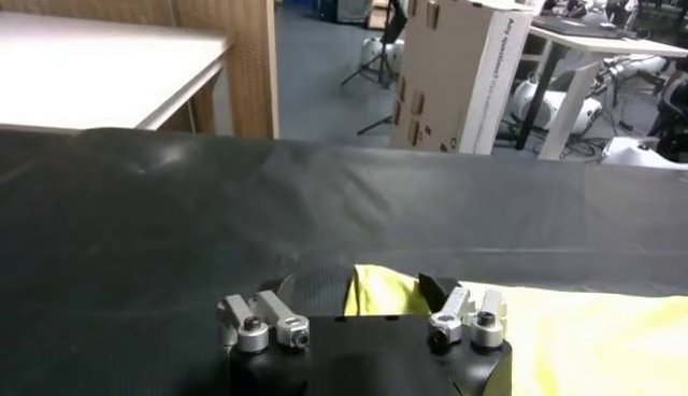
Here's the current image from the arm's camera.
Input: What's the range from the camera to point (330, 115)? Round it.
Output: 100 inches.
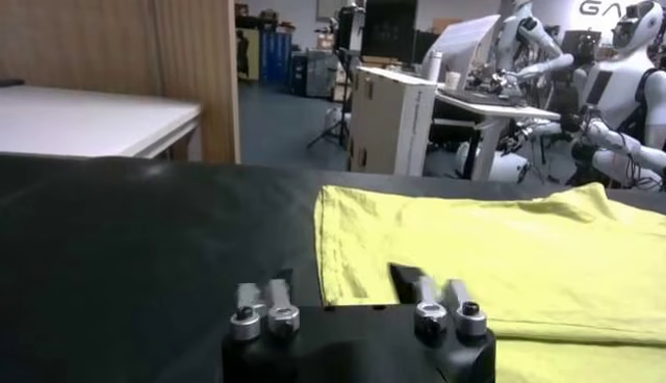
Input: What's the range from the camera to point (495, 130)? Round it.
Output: 57 inches.
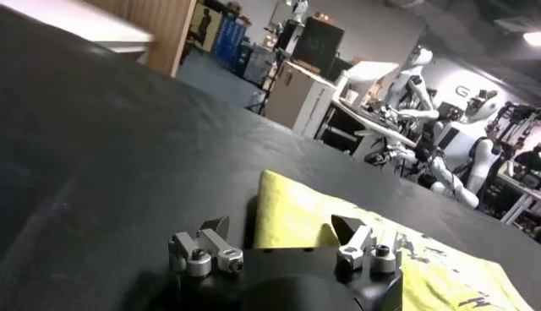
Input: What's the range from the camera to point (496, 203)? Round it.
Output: 141 inches.
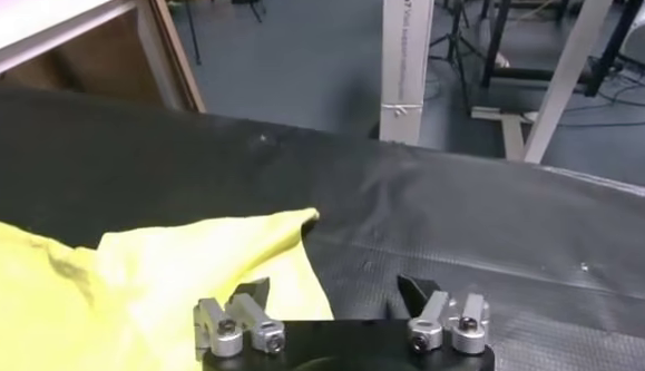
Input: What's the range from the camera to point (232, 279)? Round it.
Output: 10 inches.
